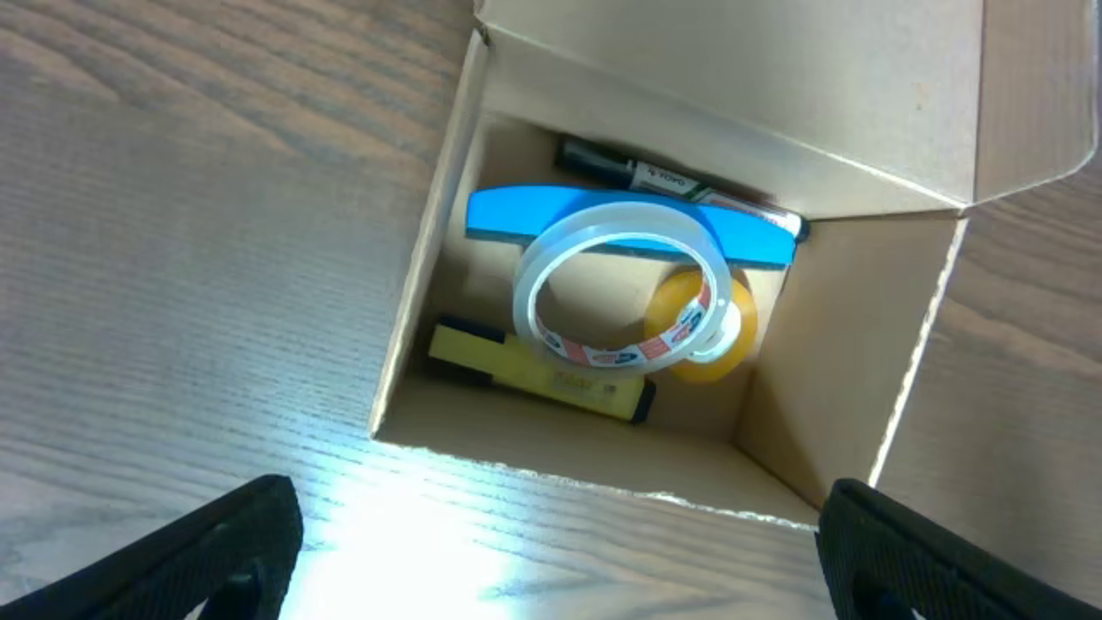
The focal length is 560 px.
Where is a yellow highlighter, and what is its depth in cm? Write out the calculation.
Pixel: (479, 353)
Edges: (433, 341), (649, 405)
Size in the image = √((649 - 433)² + (405 - 341)²) = 225 px
Actual size ≈ 11.1 cm
Distance from the camera = focal length · actual size / size in the image = 560 · 11.1 / 225 = 27.6 cm
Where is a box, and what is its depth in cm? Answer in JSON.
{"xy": [889, 111], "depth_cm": 19.7}
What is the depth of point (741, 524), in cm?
32.2
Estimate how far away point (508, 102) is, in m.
0.242
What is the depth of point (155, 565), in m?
0.064
